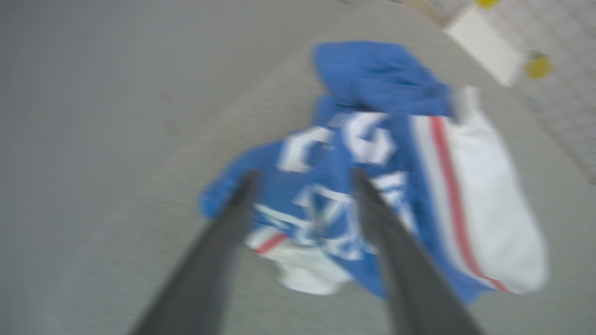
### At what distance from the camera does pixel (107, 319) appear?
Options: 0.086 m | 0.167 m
0.167 m

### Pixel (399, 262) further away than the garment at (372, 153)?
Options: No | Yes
No

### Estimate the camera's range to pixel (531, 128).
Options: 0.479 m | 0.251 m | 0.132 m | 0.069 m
0.251 m

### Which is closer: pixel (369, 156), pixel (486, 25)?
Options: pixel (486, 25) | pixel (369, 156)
pixel (369, 156)

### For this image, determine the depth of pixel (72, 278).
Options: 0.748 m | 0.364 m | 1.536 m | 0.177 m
0.177 m

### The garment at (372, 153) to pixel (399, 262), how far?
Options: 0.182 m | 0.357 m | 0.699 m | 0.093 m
0.093 m

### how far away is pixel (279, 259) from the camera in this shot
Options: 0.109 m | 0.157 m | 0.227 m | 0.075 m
0.157 m

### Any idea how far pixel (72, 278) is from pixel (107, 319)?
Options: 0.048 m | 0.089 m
0.048 m

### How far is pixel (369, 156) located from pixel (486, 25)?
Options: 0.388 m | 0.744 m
0.744 m

